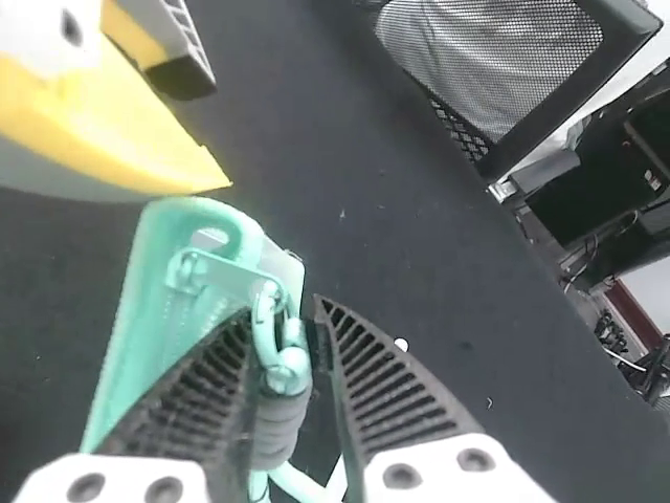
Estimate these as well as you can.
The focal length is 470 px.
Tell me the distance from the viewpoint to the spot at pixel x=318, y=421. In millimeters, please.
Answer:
310mm.
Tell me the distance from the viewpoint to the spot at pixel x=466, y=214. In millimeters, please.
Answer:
456mm.
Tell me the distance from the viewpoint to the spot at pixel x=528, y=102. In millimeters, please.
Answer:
611mm.
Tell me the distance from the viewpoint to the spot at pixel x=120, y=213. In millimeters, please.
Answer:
319mm.
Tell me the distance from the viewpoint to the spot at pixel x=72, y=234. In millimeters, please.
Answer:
302mm.
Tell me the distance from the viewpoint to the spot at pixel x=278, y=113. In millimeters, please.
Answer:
415mm.
